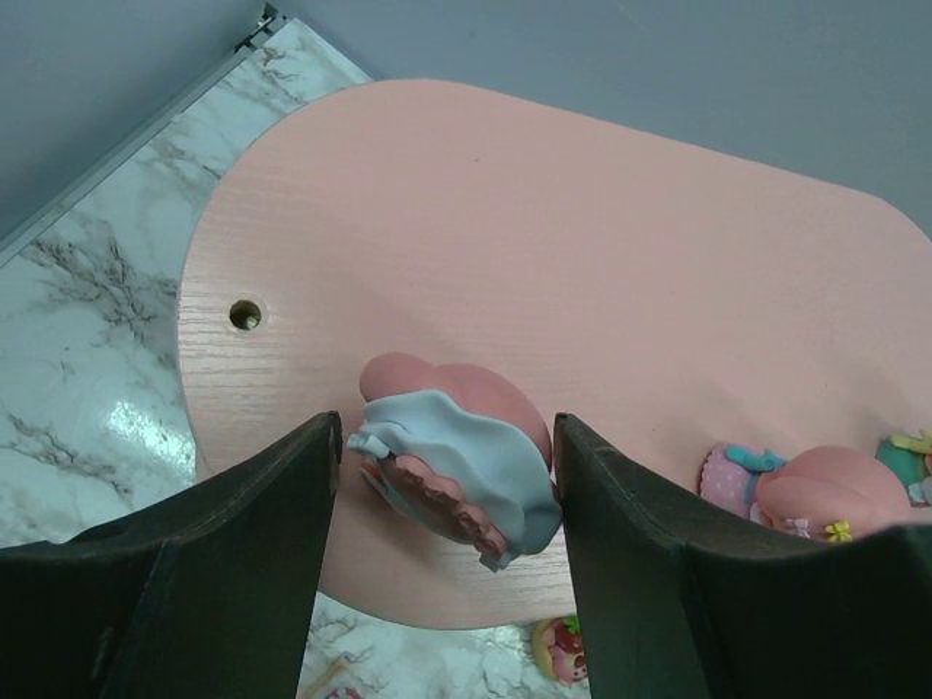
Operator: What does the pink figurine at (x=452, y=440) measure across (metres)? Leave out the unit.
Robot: 0.036
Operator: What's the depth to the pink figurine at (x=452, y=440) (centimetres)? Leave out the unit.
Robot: 11.1
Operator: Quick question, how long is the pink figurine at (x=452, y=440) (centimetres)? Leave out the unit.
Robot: 5.1
